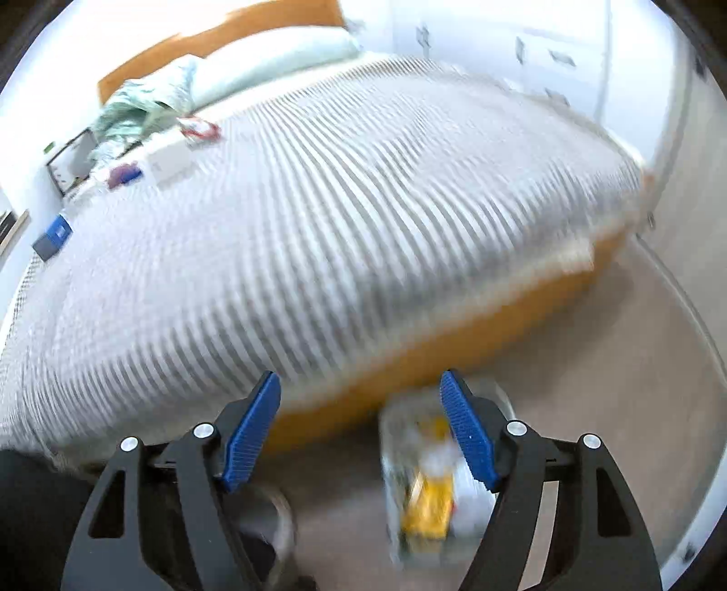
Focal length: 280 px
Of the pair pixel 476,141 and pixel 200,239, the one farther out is pixel 476,141.
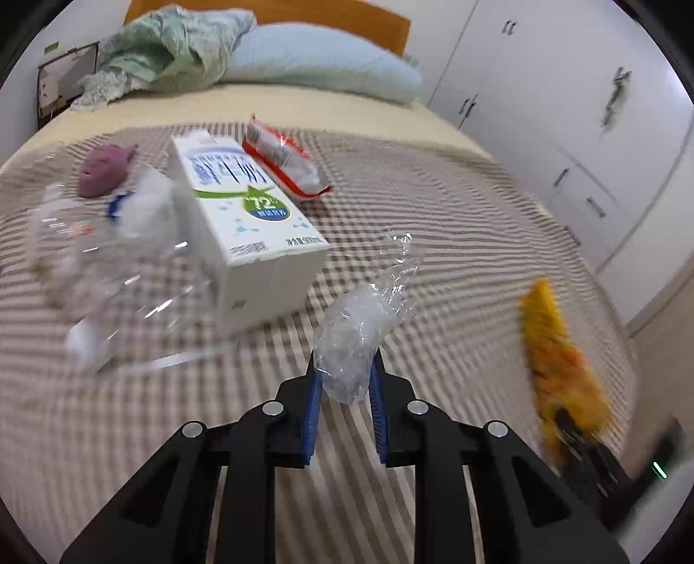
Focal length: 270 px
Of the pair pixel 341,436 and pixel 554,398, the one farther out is pixel 554,398.
